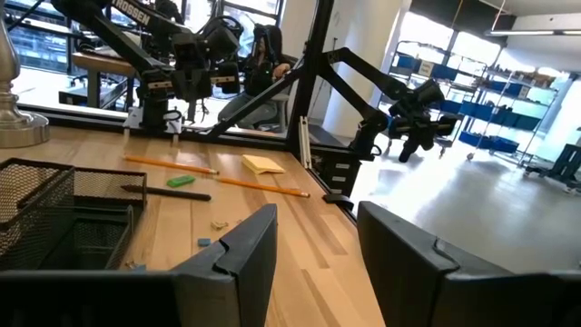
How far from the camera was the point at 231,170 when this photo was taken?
0.627 metres

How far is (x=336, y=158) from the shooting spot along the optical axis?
0.892m

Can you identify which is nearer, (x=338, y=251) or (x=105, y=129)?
(x=338, y=251)

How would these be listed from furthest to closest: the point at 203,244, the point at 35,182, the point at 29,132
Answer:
the point at 29,132 > the point at 203,244 > the point at 35,182

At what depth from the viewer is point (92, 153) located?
549mm

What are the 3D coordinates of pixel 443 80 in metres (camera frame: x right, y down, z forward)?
(2.238, -1.274, 4.327)

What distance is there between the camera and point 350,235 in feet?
1.596

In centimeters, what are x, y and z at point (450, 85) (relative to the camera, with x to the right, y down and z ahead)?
(235.3, -119.7, 433.9)

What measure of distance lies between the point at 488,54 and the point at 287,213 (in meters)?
5.290

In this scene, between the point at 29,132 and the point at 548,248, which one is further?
the point at 548,248

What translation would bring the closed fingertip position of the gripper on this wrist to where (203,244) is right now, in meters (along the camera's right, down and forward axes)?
(-0.124, 0.082, 0.270)

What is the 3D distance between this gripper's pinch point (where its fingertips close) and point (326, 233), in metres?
0.380

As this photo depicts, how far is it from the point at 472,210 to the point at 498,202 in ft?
2.186

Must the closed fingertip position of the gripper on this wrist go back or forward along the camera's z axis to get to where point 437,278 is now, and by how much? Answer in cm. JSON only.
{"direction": "back", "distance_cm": 5.2}

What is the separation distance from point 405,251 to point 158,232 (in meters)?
0.380

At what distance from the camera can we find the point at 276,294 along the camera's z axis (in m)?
0.330

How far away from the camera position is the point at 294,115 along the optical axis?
0.822 metres

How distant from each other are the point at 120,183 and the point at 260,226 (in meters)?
0.417

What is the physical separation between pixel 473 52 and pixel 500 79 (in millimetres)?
579

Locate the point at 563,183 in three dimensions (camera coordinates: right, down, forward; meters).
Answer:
(4.107, 0.265, 4.410)

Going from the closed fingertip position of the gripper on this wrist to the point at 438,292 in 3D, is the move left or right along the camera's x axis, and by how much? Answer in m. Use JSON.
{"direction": "right", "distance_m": 0.019}

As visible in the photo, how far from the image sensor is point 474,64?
435.7 centimetres

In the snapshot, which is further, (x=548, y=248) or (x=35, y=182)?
(x=548, y=248)

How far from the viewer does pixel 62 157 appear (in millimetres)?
512

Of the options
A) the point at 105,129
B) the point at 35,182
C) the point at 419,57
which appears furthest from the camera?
the point at 419,57

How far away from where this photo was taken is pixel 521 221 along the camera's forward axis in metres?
2.974

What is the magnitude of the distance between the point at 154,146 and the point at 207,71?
0.211m
